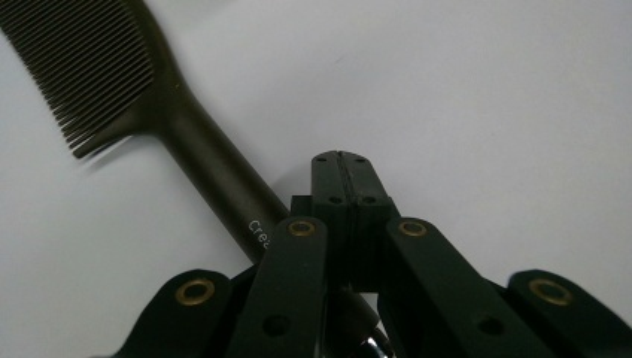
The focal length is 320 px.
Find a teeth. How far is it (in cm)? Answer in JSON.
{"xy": [75, 39], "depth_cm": 12.8}
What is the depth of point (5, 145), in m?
0.115
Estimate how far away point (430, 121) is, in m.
0.125
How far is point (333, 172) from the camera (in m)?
0.095
